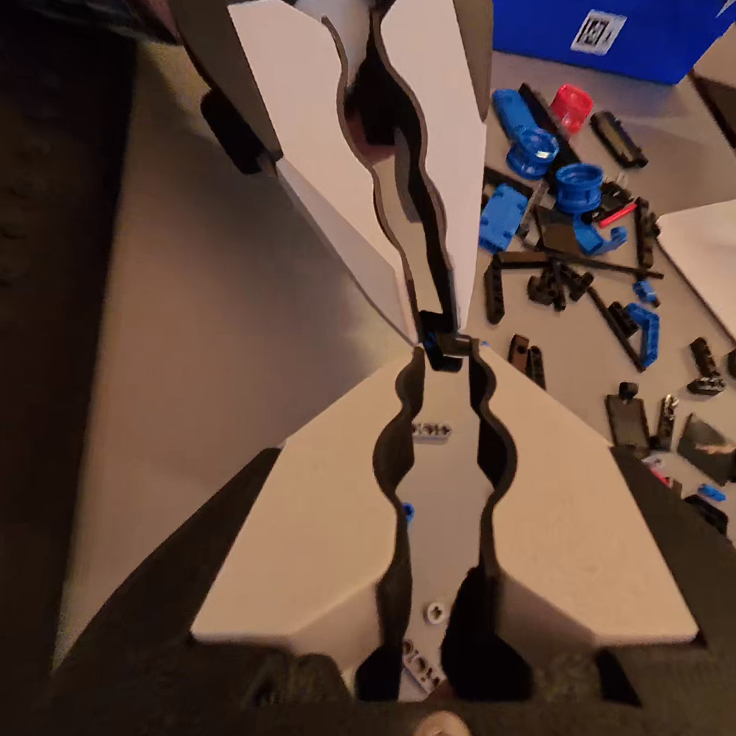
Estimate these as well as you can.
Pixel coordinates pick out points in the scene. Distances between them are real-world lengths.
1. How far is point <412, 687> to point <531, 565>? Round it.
0.14 m
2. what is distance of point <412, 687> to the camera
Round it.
0.17 m
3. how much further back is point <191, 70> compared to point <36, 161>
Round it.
0.09 m
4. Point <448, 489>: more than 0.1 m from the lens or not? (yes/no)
Yes
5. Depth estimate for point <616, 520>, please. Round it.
0.07 m
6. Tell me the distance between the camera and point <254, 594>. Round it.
0.07 m
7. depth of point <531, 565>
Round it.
0.07 m
